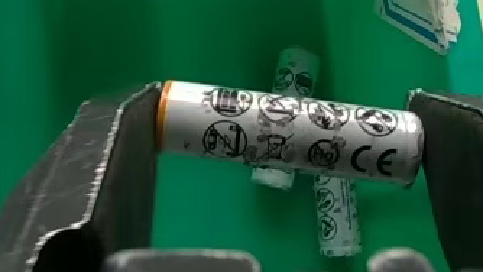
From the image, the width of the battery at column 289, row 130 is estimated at 13 millimetres.
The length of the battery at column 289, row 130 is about 48 millimetres.
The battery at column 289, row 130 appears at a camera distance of 104 millimetres.
